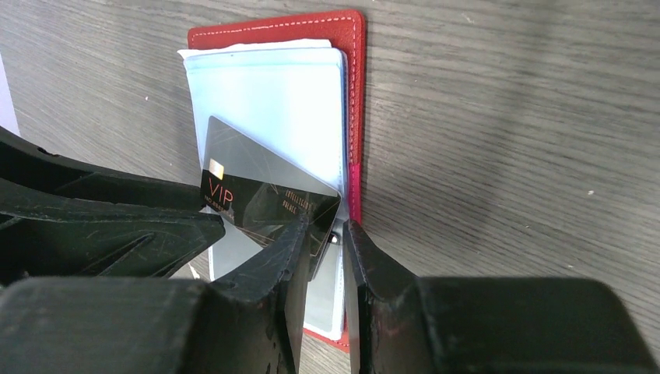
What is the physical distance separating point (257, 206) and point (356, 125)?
0.067 meters

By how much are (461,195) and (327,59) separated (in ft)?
0.239

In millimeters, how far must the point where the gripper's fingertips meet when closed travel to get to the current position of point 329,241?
11

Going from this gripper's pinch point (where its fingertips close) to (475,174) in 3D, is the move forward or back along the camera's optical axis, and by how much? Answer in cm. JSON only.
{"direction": "back", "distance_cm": 3.1}

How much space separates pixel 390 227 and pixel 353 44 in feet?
0.246

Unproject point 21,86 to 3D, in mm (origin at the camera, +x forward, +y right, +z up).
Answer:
(340, -317, 104)

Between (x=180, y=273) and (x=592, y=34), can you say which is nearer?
(x=592, y=34)

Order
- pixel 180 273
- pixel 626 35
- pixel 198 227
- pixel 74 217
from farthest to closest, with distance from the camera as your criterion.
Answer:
pixel 180 273 > pixel 198 227 > pixel 74 217 > pixel 626 35

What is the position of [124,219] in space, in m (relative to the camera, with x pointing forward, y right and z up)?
(0.147, -0.091, -0.014)

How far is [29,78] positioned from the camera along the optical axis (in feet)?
1.058

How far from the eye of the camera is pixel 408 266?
14.4 centimetres

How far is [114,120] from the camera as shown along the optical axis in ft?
0.830

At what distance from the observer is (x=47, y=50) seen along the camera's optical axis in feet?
0.930

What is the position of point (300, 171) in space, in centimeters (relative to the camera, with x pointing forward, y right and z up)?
(15.3, -1.5, 0.8)

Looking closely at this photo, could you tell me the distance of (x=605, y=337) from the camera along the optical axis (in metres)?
0.031

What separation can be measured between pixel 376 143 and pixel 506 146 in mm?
48

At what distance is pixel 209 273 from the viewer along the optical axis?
0.222 meters

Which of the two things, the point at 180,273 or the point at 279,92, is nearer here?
the point at 279,92

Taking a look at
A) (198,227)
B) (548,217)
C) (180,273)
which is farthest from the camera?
(180,273)

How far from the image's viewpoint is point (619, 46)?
3.49 inches

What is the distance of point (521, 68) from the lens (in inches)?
4.01

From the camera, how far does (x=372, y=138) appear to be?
0.137 metres

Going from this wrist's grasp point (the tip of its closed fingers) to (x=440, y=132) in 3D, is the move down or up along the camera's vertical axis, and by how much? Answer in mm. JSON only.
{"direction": "up", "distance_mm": 37}

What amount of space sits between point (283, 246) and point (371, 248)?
0.028 m

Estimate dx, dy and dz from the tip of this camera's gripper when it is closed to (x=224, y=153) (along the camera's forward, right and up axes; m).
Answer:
(0.026, -0.053, 0.035)

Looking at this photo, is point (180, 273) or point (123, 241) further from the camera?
point (180, 273)

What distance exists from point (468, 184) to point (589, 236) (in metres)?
0.039
